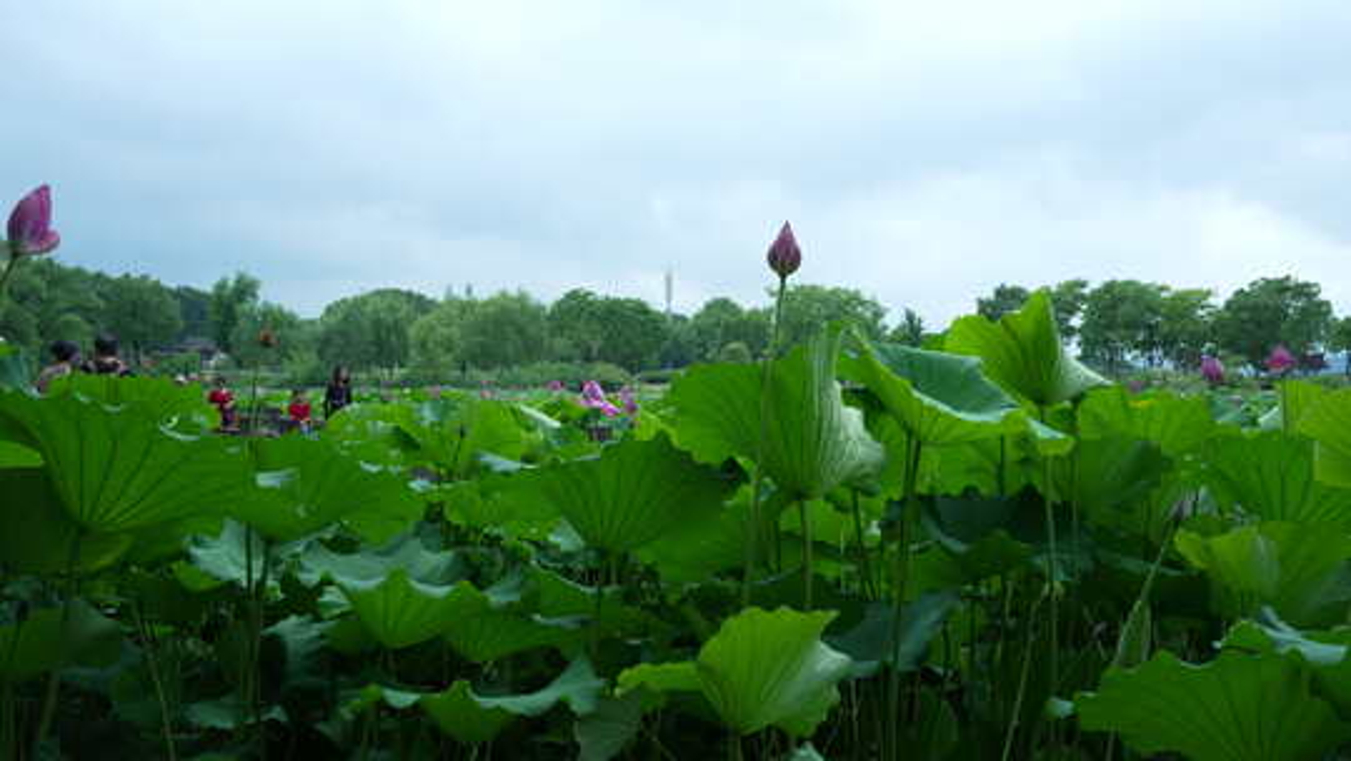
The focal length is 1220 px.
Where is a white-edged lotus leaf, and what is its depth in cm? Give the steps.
Pixel: (759, 672)
Edges: (619, 679), (849, 667)
Apparent size = √((849 − 619)² + (679 − 667)²) = 230 px
True size ≈ 41.1 cm
Distance from the camera = focal length × true size ÷ apparent size = 1220 × 41.1 ÷ 230 = 218.0 cm
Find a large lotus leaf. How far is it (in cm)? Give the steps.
Pixel: (629, 491)
Edges: (519, 494), (729, 489)
Apparent size = √((729 − 519)² + (494 − 489)²) = 210 px
True size ≈ 42.9 cm
Distance from the camera = focal length × true size ÷ apparent size = 1220 × 42.9 ÷ 210 = 249.2 cm
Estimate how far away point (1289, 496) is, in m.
2.652
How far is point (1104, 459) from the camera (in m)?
2.608
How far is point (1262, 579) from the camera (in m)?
2.407
